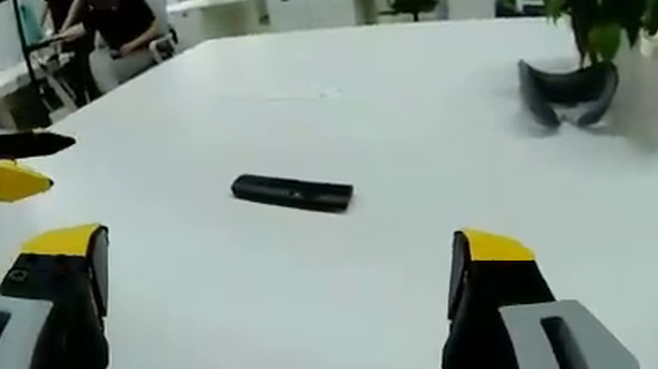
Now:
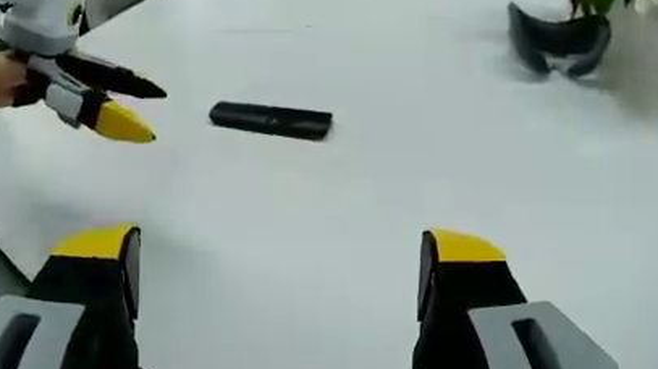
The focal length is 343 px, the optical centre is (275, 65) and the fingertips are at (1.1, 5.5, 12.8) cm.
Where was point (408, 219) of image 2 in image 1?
[429, 283]
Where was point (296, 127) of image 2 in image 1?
[318, 200]
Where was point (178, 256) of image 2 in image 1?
[200, 327]
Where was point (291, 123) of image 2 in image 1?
[313, 197]
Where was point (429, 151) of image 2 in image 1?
[447, 215]
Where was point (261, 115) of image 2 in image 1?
[283, 188]
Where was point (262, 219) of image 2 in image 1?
[287, 292]
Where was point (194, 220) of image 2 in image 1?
[217, 294]
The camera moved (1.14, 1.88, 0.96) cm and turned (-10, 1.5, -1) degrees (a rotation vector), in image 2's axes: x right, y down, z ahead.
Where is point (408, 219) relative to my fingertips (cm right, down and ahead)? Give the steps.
In image 1: (429, 283)
Lens distortion: too large to triangulate
Estimated depth ≈ 25.1 cm
Right of the camera ≈ 11.1 cm
Down from the camera ≈ 12.9 cm
From the fingertips = (right, down, depth) - fingertips = (11.1, 12.9, 25.1) - (1.1, 5.5, 12.8) = (10.0, 7.4, 12.3) cm
Between the fingers? no
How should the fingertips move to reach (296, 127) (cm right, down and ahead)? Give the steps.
In image 1: (318, 200)
Lens distortion: small
Corrected for the turn = (318, 200) rotated by (10, -1.5, 1) degrees = (305, 135)
Disparity in x = 305 - 296 = 9 px, too small to triangulate
Estimated depth ≈ 36.9 cm
Right of the camera = (x - centre x) * depth / focal length = (296 - 275) * 36.9 / 343 = 2.3 cm
Down from the camera = (y - centre y) * depth / focal length = (127 - 65) * 36.9 / 343 = 6.7 cm
From the fingertips = (right, down, depth) - fingertips = (2.3, 6.7, 36.9) - (1.1, 5.5, 12.8) = (1.2, 1.2, 24.1) cm
Between the fingers? no
